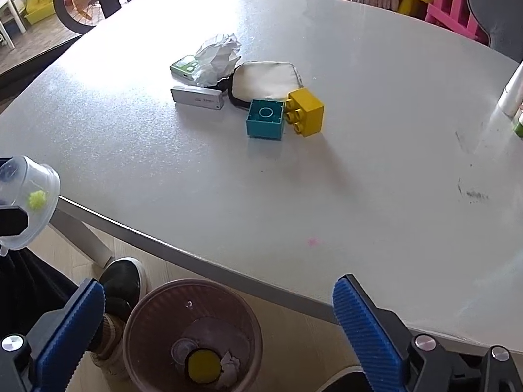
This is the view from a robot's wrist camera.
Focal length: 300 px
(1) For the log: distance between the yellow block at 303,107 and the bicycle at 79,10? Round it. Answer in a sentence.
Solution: Between the yellow block at 303,107 and the bicycle at 79,10, the distance is 1.68 m.
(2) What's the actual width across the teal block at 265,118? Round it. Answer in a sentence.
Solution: For the teal block at 265,118, the width is 0.03 m.
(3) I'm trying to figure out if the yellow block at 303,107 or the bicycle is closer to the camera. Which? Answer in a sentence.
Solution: Looking at the yellow block at 303,107 and the bicycle, what sits nearer the lens is the yellow block.
